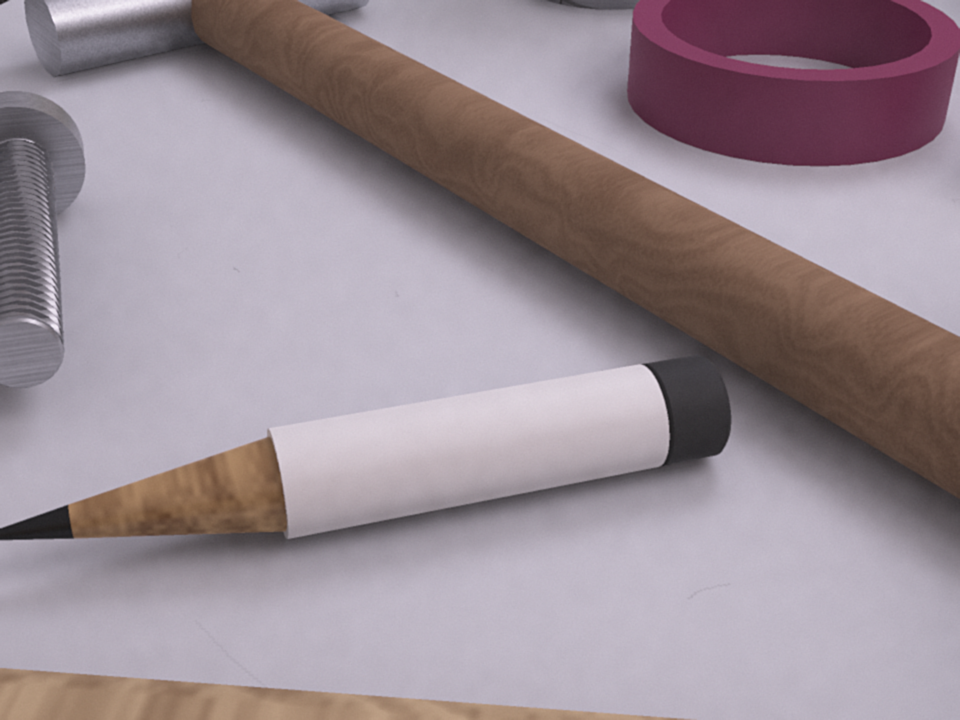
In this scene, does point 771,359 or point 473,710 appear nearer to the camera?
point 473,710

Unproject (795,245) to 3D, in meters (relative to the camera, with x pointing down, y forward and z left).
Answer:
(-0.027, 0.317, -0.075)

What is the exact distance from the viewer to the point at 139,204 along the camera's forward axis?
333 mm

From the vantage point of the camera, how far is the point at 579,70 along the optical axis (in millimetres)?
413

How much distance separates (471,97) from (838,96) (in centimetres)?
9.7

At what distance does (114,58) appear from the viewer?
407 millimetres

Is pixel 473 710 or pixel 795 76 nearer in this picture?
pixel 473 710

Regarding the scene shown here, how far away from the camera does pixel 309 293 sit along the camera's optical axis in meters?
0.297

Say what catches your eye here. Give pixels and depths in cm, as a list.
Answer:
- marker (419, 457): 22.1 cm

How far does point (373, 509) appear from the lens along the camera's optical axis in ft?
0.728

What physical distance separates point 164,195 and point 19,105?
4.3 centimetres

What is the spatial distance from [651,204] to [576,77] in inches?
5.50

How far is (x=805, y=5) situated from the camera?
41.4 cm

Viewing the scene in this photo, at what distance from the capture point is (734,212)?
1.088 feet

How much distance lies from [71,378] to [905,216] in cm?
20.2

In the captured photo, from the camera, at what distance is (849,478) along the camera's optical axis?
0.795 ft

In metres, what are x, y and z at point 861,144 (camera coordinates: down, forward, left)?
(-0.057, 0.353, -0.101)

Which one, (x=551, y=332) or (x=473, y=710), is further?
(x=551, y=332)
